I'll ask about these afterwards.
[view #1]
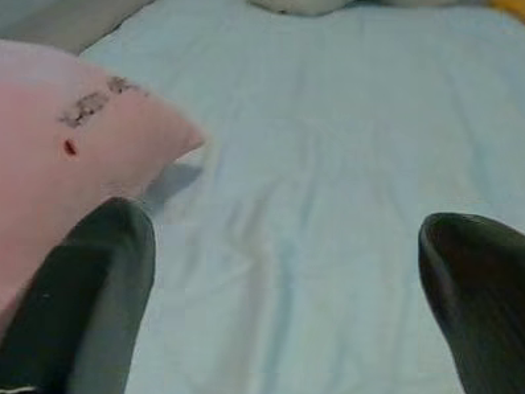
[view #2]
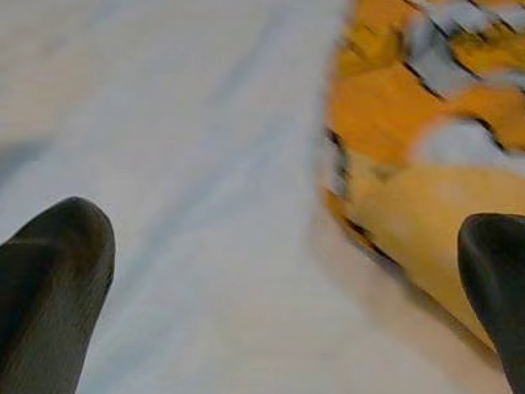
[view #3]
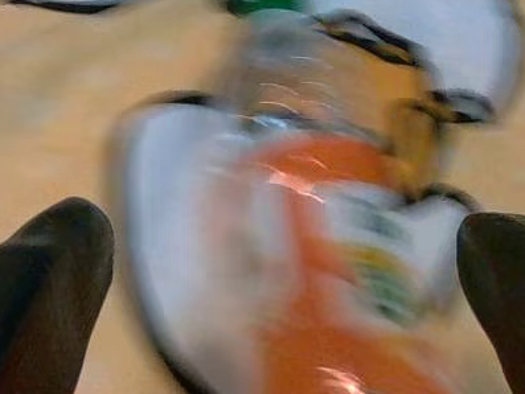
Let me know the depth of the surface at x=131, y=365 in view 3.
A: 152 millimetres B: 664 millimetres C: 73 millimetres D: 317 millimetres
A
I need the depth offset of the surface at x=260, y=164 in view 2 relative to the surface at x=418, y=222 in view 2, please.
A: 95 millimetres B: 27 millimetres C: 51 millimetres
A
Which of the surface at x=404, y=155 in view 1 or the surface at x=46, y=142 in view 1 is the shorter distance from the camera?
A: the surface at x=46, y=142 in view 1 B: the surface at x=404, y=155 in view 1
A
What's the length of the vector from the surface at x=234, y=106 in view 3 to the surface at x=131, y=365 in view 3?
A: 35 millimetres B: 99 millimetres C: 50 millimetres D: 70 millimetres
B
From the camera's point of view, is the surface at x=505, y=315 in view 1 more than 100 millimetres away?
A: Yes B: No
B
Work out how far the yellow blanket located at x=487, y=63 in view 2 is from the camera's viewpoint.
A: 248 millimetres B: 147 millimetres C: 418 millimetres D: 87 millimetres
C
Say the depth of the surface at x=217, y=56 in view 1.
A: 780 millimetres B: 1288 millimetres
A
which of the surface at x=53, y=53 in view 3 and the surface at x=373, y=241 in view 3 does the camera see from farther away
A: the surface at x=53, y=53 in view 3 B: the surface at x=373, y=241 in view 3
A
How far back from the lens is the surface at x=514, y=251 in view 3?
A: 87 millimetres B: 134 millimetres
A
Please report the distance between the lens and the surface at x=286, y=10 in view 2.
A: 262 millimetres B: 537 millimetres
B
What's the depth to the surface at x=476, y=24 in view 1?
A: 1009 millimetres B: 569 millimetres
A
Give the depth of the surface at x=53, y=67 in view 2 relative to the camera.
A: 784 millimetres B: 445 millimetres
B
